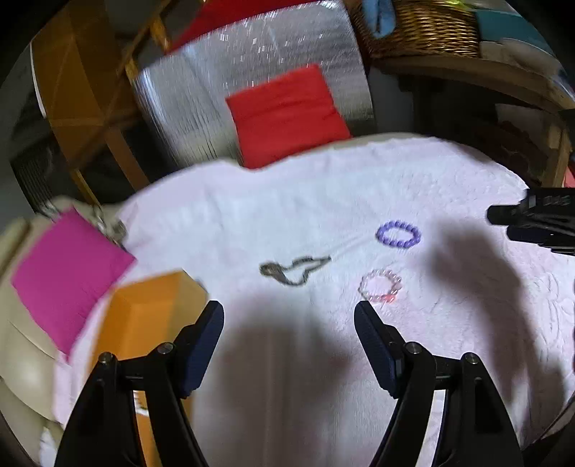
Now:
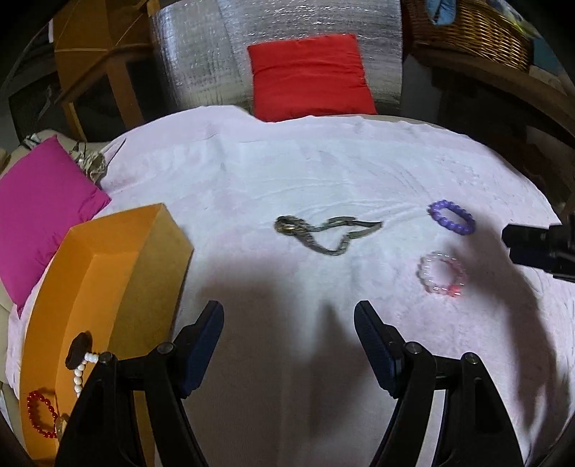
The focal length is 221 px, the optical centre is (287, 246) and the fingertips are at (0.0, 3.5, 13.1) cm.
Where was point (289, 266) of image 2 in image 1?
[269, 299]
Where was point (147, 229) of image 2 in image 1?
[174, 290]
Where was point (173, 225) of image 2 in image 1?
[192, 283]
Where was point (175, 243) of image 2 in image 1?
[195, 295]
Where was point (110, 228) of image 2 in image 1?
[146, 289]
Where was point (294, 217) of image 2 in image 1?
[271, 262]
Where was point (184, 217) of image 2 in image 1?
[199, 271]
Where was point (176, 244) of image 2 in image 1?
[196, 296]
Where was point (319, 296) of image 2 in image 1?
[288, 317]
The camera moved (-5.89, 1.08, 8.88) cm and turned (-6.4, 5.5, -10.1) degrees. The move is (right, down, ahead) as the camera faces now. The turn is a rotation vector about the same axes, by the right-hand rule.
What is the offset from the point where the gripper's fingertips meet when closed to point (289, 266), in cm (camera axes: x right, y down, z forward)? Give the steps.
Match in image 1: (269, 299)
Lens distortion: small
Without the rotation = (269, 299) rotated by (6.4, -5.5, 10.1) degrees = (241, 268)
Disparity in x = 241 − 289 = -48 px
Pixels from centre = 241 − 287 = -46 px
Depth = (focal length × move right − pixels from centre × move ahead) / disparity = (221 × (-5.89) − (-46) × 8.88) / (-48) = (-1301.69 − (-408.48)) / (-48) = -893.21 / (-48) = 18.6 cm
Right of the camera = (x − centre x) × depth / focal length = (289 − 287) × 18.6 / 221 = 0.2 cm
Down from the camera = (y − centre y) × depth / focal length = (266 − 246) × 18.6 / 221 = 1.7 cm
From the fingertips = (right, down, depth) − fingertips = (0.2, 1.7, 18.6) − (0.0, 3.5, 13.1) = (0.2, -1.8, 5.5) cm
Between the fingers? no
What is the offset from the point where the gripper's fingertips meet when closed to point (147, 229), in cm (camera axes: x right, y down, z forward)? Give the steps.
Match in image 1: (174, 290)
Lens distortion: large, but it mostly cancels out here
Without the rotation = (174, 290) rotated by (6.4, -5.5, 10.1) degrees = (143, 243)
Disparity in y = 243 − 229 = 14 px
Pixels from centre = 243 − 246 = -3 px
Depth = (focal length × move down − pixels from centre × move ahead) / disparity = (221 × 1.08 − (-3) × 8.88) / 14 = (238.68 − (-26.64)) / 14 = 265.32 / 14 = 19.0 cm
Right of the camera ≈ -14.0 cm
Down from the camera ≈ -1.7 cm
From the fingertips = (right, down, depth) − fingertips = (-14.0, -1.7, 19.0) − (0.0, 3.5, 13.1) = (-14.0, -5.2, 5.9) cm
Between the fingers? no
